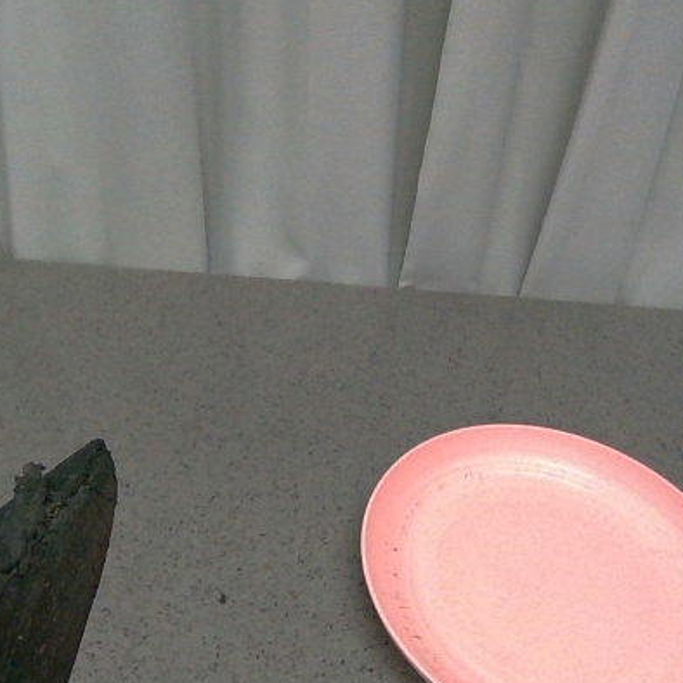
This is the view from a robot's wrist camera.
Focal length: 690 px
Query: Operator check: the plate at x=539, y=585 left or right of TCP?
Result: right
Query: Quick check: fingertips to the plate at x=539, y=585, along the approach axis, how far (cm)? Leave out the unit.
Result: 20.6
Query: Relative to the claw's center line in the wrist camera, how far up or down is the plate at x=539, y=585 (cm)?
Result: down: 26.8
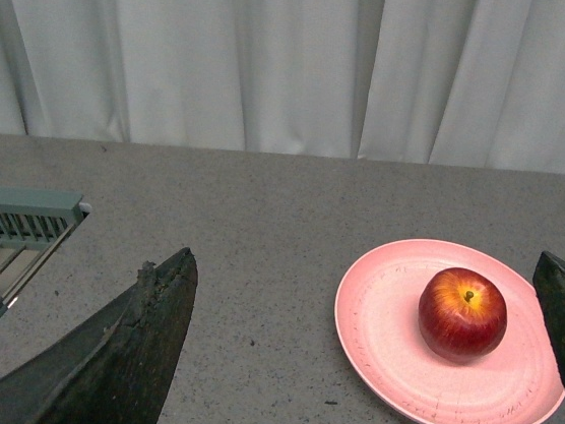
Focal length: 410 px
Query: Operator check: the plate at x=511, y=388 left or right of TCP?
Result: right
Query: Quick check: fingertips to the apple at x=461, y=307, along the approach axis, how far (cm)? Leave out the unit.
Result: 18.0
Query: Relative to the claw's center line in the wrist camera, how far up or down is the apple at x=461, y=307 (cm)?
Result: down: 20.4
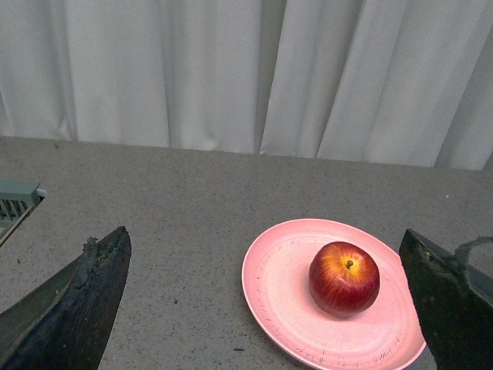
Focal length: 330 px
Query: Operator check: the plate at x=382, y=339 left or right of TCP?
Result: right
Query: Quick check: fingertips to the plate at x=382, y=339, along the approach axis, how far (cm)? Leave out the unit.
Result: 14.7
Query: Relative to the claw's center line in the wrist camera, how far up or down is the plate at x=382, y=339 (cm)?
Result: down: 27.3
